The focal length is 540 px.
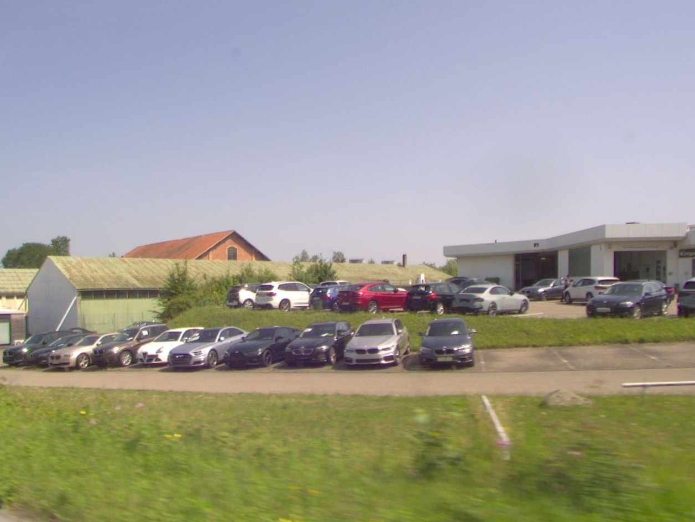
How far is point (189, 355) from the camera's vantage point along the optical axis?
20.9 m

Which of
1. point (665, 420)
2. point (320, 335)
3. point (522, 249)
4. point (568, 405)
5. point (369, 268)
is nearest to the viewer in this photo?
point (665, 420)

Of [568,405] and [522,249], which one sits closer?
[568,405]

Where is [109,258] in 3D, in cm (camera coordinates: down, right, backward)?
(-36, -2427, -5297)

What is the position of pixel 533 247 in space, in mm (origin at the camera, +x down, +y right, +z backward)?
(-1307, 19051, -59112)

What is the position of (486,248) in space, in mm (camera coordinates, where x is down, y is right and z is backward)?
(-1254, 15278, -62881)

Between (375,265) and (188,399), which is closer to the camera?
(188,399)

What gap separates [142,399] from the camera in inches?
527

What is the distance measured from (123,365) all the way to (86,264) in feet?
97.8

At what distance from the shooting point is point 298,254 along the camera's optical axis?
152 ft

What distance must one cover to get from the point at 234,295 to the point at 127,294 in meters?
19.7

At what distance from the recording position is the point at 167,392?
15071 mm

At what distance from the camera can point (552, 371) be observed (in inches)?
657

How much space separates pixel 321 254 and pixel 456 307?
22996 mm

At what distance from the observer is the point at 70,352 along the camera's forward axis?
24023 millimetres

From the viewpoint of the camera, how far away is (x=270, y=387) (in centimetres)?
1567

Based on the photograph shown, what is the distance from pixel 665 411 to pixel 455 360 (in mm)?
7542

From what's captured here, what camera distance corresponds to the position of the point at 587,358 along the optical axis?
1836 cm

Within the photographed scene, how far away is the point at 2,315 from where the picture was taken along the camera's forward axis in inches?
1601

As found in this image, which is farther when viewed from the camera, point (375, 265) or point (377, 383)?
point (375, 265)

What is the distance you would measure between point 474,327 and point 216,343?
10939 mm

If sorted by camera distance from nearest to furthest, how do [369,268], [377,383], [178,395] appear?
[178,395] < [377,383] < [369,268]

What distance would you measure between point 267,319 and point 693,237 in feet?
113
